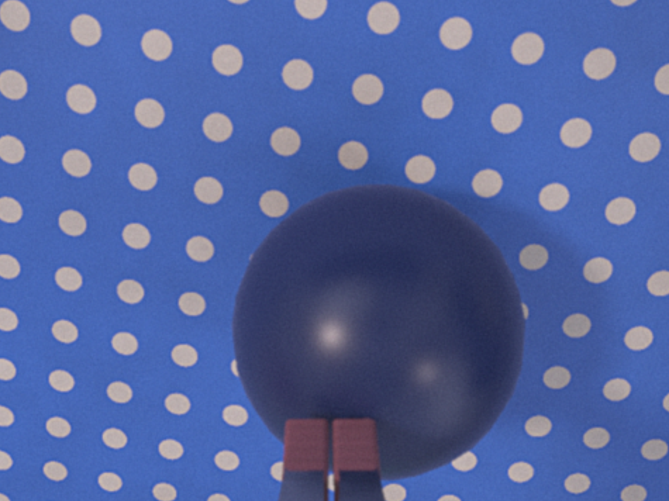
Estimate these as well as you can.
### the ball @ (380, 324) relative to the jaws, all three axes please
10 millimeters right, 20 millimeters up and 6 millimeters forward to reach the ball @ (380, 324).

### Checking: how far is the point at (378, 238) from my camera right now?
The depth is 150 millimeters.

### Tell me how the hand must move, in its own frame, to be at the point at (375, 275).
9 millimeters right, 27 millimeters up and 13 millimeters forward from the fingertips.

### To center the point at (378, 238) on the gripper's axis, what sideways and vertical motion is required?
10 millimeters right and 32 millimeters up to line up with the point at (378, 238).

